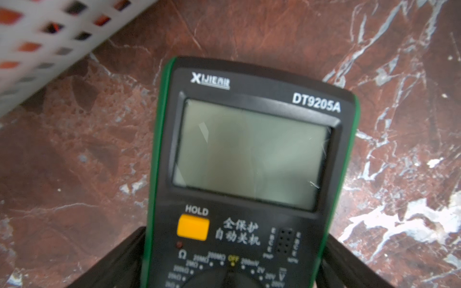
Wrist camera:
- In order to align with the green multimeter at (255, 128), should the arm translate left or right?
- right
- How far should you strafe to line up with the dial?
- 3 mm left
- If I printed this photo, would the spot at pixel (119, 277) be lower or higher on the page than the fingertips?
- lower
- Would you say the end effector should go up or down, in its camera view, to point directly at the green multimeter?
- up
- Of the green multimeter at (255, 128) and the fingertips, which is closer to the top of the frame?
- the green multimeter at (255, 128)
